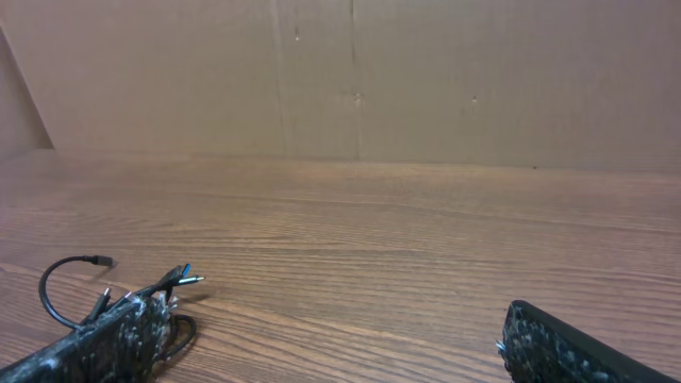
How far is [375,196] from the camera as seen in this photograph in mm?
522

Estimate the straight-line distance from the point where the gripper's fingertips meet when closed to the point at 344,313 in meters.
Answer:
0.244

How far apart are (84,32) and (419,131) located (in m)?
0.712

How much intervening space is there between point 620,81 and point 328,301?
507 mm

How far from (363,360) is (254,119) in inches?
20.49

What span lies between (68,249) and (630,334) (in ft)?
2.068

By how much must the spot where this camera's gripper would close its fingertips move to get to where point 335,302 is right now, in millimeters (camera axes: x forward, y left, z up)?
(243, 2, -76)

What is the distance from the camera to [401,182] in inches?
21.84

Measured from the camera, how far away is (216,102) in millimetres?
690

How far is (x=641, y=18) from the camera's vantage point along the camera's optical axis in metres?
0.447

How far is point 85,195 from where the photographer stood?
0.614 meters

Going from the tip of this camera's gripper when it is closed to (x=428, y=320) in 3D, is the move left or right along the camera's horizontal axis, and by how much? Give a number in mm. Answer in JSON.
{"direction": "right", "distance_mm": 82}

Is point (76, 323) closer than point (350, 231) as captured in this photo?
Yes

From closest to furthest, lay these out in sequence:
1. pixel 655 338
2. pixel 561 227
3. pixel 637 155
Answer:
1. pixel 655 338
2. pixel 561 227
3. pixel 637 155

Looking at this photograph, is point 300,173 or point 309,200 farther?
point 300,173

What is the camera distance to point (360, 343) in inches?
11.59

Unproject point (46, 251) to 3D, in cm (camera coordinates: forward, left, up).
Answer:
(46.1, 39.3, -8.3)

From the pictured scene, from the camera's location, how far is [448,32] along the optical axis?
518 mm

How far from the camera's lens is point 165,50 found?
67.2 cm

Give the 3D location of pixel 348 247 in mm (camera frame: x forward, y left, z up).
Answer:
(416, -13, -69)

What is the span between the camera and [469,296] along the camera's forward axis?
0.331 meters

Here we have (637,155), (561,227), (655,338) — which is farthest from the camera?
(637,155)

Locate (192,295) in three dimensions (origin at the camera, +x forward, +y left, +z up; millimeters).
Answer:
(364, 154, -112)

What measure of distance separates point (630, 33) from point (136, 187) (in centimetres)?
80.1

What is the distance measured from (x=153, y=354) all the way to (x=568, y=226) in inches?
18.31

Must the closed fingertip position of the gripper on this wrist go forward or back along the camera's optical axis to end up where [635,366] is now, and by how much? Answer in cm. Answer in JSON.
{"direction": "back", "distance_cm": 3.5}
